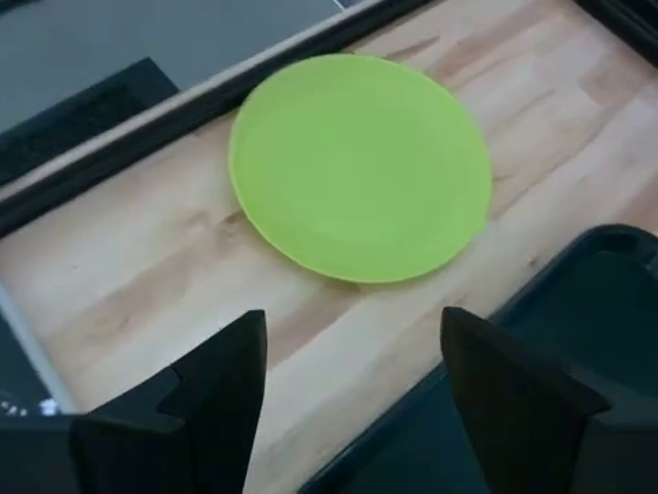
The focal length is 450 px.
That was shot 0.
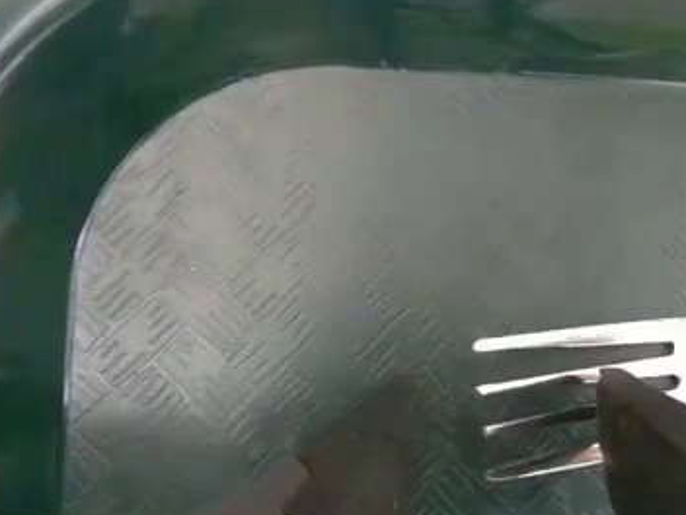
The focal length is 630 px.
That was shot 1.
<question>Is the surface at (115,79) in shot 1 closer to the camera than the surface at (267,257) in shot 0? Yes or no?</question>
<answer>yes</answer>
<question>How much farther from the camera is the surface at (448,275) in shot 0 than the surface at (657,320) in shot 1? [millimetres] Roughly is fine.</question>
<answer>296 mm</answer>
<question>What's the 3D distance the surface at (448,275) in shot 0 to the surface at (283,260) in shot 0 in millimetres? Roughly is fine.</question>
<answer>approx. 151 mm</answer>
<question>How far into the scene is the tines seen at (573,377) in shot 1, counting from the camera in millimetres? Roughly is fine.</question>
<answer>approx. 111 mm</answer>
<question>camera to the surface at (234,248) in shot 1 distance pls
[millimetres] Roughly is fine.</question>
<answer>approx. 118 mm</answer>
